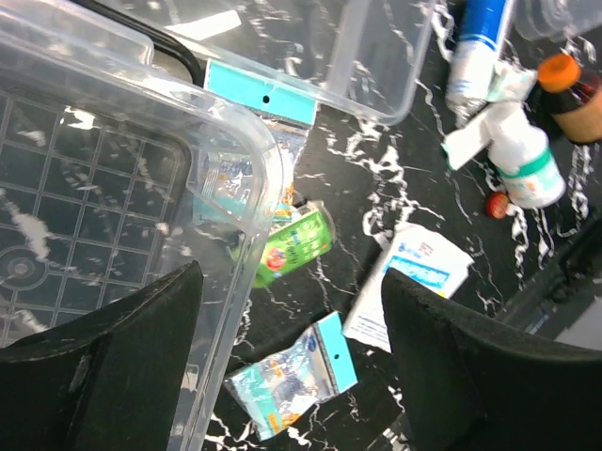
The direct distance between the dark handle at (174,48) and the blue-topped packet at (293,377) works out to 24.4 centimeters.
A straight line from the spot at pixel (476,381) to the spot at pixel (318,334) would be 23.4 centimeters long.
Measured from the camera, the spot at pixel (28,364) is 5.3 centimeters away.
